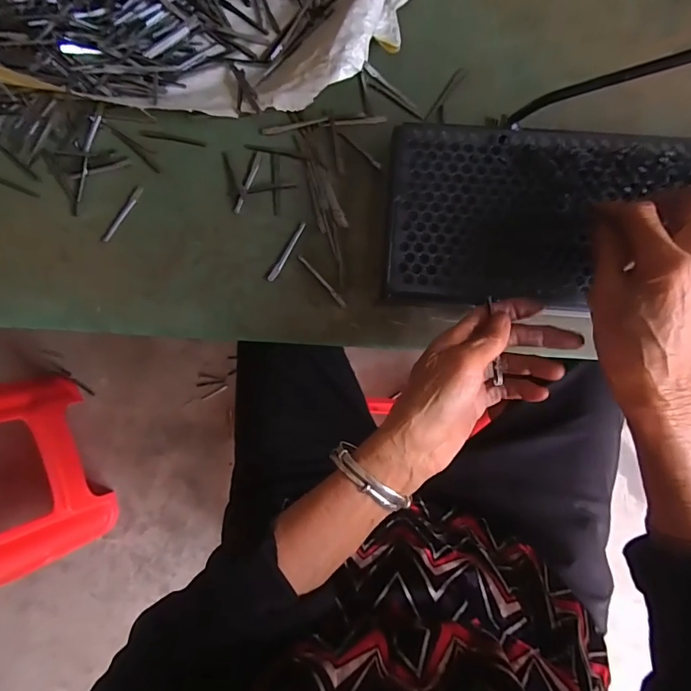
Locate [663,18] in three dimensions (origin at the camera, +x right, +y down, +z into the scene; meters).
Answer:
(0.308, -0.316, 0.430)

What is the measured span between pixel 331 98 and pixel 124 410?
0.87 metres

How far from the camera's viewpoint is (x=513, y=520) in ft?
1.46

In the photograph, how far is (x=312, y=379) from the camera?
0.54 m

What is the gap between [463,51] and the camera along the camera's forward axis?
45.5cm

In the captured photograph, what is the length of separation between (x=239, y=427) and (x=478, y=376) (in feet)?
1.06

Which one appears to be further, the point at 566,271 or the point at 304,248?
the point at 304,248

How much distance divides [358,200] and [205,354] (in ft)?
2.30

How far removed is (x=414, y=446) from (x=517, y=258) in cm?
18.7

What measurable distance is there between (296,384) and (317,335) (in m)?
0.12

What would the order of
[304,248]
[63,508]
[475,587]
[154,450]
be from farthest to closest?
[154,450], [63,508], [304,248], [475,587]

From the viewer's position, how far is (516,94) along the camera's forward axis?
45.2cm

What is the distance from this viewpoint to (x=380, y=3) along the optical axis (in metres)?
0.39

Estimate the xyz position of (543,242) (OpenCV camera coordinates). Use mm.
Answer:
(162, -84, 360)

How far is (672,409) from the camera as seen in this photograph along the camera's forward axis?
0.28 m

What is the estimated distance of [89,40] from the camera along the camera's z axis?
0.42 metres

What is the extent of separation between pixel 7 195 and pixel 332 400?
416 mm

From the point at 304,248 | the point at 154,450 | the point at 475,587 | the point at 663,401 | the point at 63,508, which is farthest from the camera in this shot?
the point at 154,450

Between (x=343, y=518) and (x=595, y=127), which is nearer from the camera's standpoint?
(x=343, y=518)

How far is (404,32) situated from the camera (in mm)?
447

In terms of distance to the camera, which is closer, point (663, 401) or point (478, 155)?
point (663, 401)

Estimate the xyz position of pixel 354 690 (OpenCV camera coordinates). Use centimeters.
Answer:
(0.5, 19.1, 23.9)

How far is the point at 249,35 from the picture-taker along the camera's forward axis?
17.64 inches
